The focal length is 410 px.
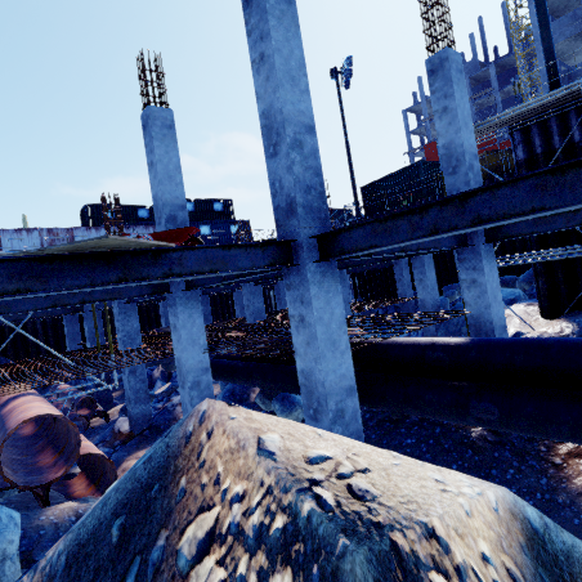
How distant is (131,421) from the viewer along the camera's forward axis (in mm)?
14170

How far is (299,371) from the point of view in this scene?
637 cm

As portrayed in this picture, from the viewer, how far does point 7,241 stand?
88.1 feet

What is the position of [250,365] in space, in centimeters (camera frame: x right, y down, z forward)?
(-111, 207, 1200)

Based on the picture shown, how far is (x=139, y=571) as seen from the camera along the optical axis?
198cm

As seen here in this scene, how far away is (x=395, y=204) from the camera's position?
27.2 meters

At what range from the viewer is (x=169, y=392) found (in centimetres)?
1744

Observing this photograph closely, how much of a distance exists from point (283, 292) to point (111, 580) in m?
22.0

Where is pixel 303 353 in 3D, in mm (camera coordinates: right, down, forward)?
(205, 914, 6229)

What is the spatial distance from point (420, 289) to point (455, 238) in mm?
7624

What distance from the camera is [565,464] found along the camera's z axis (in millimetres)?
6795

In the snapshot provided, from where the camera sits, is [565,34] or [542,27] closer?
[542,27]

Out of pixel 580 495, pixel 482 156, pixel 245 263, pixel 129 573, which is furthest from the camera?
pixel 482 156

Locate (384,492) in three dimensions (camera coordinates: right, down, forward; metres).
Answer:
(0.40, 0.84, 1.75)

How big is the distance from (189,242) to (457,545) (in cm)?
655

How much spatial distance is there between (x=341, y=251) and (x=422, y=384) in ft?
10.2

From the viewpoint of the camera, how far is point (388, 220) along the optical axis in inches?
195

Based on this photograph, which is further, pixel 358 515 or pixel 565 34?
pixel 565 34

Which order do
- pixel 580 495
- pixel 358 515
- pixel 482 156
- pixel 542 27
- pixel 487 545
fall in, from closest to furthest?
1. pixel 358 515
2. pixel 487 545
3. pixel 580 495
4. pixel 542 27
5. pixel 482 156

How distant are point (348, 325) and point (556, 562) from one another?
8.84m

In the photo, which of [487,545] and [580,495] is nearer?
[487,545]

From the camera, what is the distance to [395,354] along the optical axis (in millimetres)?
7829

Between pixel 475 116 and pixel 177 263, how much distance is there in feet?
223
